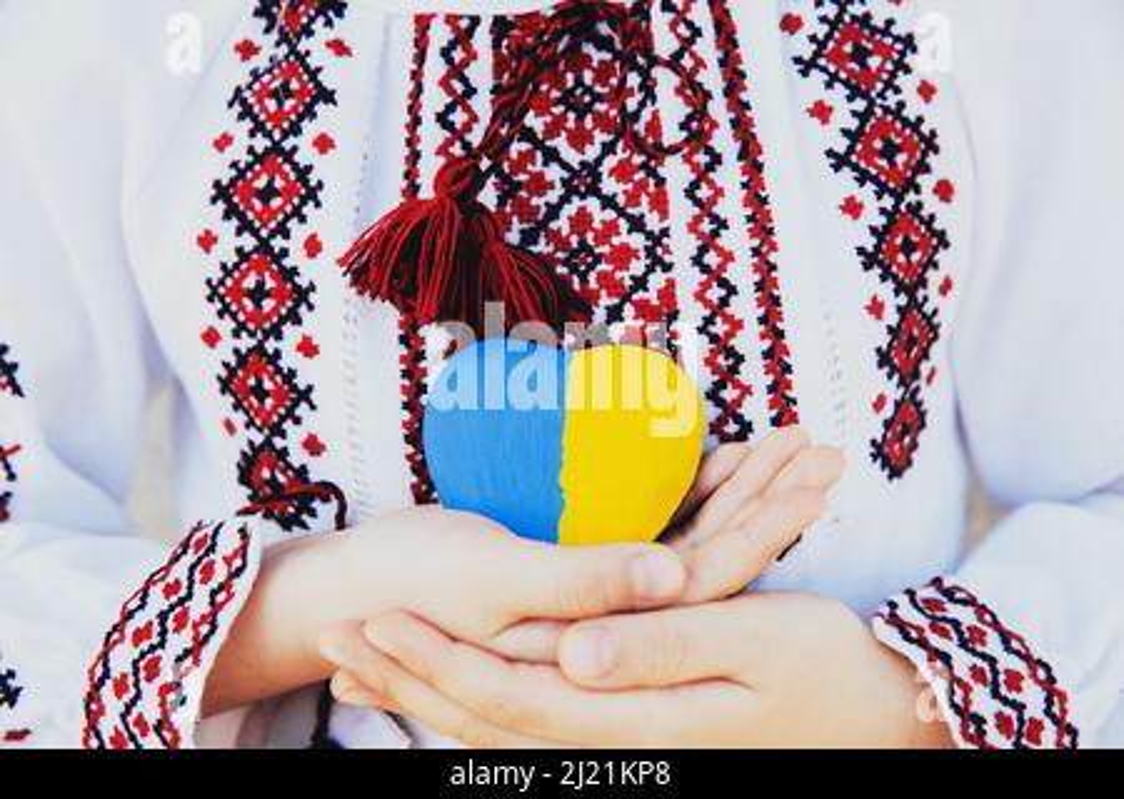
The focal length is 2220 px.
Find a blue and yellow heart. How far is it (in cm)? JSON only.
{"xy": [565, 440], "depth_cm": 61.3}
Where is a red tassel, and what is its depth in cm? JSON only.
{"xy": [458, 260], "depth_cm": 63.9}
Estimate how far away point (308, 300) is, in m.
0.675
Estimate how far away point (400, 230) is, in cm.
64.0
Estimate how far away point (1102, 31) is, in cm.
67.4
